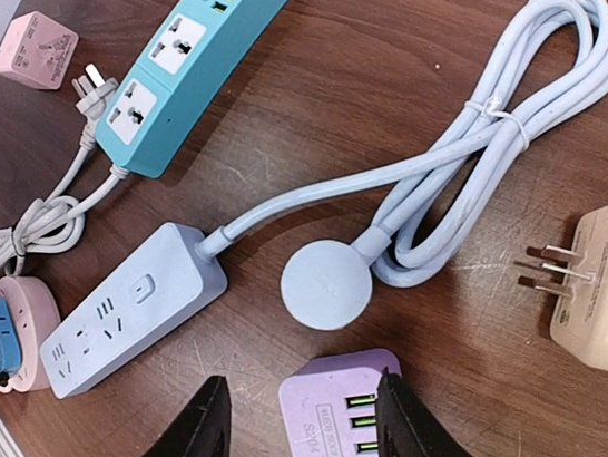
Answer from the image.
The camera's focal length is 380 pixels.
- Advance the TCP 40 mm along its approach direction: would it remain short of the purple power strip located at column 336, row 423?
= nope
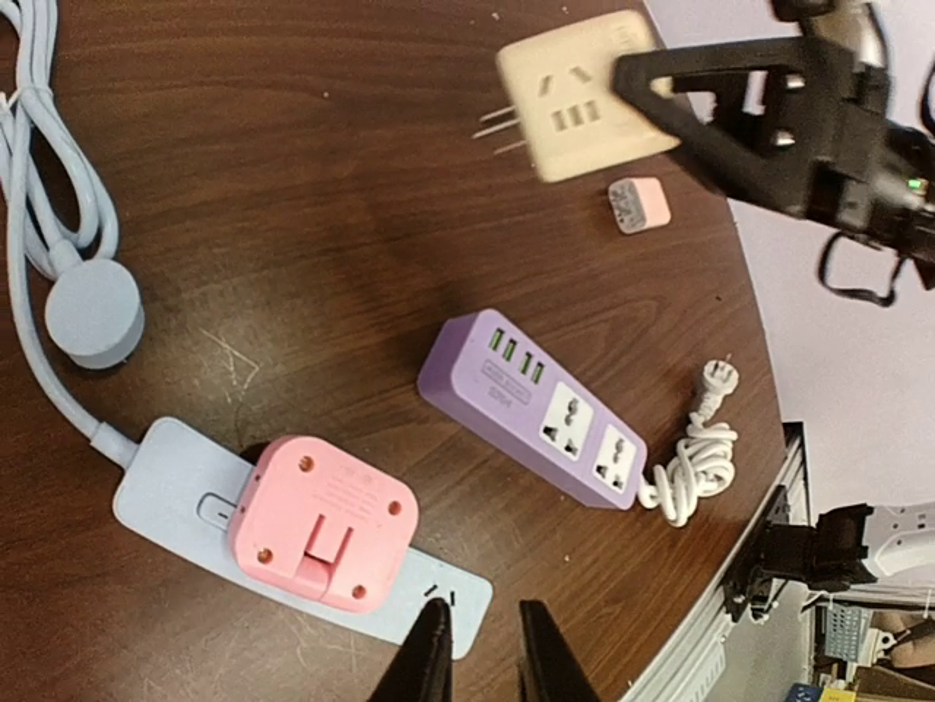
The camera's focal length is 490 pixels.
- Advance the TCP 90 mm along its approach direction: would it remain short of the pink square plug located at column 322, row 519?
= nope
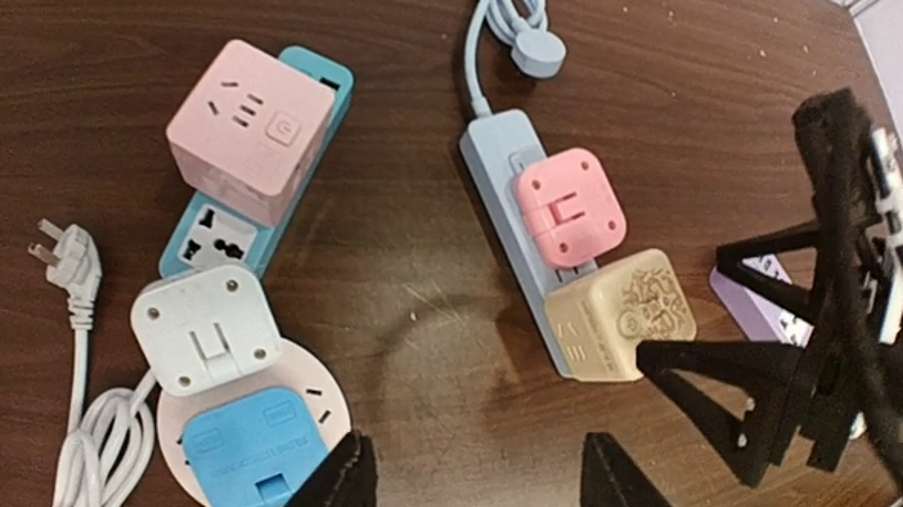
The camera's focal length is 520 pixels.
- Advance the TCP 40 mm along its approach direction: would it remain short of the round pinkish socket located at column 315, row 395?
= yep
